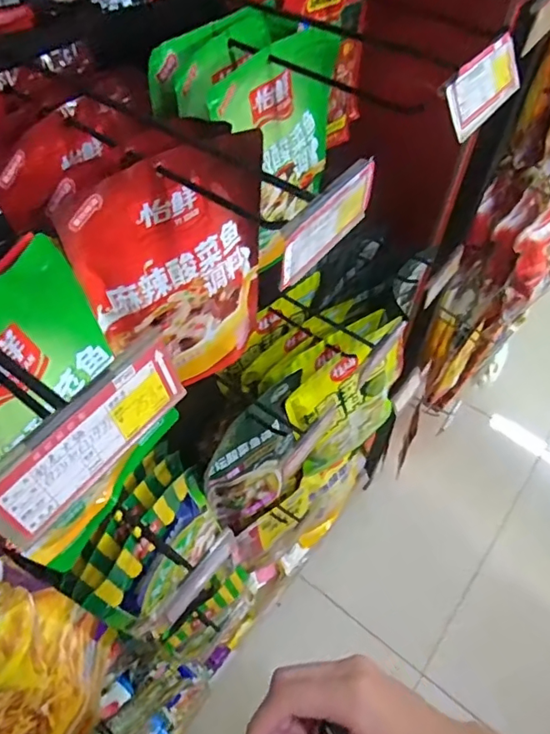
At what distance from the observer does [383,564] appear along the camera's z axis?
1.69m

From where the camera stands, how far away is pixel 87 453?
23.1 cm

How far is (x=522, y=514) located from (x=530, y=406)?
1.387ft

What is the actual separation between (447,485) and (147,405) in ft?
5.63

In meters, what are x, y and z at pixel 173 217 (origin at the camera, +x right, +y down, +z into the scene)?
(-0.083, -0.123, 0.430)

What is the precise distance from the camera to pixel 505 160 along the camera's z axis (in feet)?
2.52

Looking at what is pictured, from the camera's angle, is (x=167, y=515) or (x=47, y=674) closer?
(x=47, y=674)

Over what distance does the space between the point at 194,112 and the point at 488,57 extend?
0.853 feet

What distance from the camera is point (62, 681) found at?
0.37 m

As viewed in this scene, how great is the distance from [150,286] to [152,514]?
10.88 inches

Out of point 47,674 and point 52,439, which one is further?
point 47,674

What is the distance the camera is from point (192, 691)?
1.16 meters

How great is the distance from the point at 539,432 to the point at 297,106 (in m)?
1.83

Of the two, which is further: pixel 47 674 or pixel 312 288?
pixel 312 288

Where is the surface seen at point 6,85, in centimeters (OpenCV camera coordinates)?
(-23.6, -24.7, 45.9)

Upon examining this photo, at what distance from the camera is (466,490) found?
1.80 meters

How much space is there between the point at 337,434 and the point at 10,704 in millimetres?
546

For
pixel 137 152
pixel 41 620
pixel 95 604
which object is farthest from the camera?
pixel 95 604

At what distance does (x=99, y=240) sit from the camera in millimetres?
407

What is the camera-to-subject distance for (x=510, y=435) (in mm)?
1752

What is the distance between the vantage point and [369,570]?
165.4 centimetres

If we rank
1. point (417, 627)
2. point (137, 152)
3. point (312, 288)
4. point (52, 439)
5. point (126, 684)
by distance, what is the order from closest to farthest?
point (52, 439) → point (137, 152) → point (312, 288) → point (126, 684) → point (417, 627)

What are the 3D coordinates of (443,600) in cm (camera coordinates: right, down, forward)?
(55.9, 77.1, 173.5)
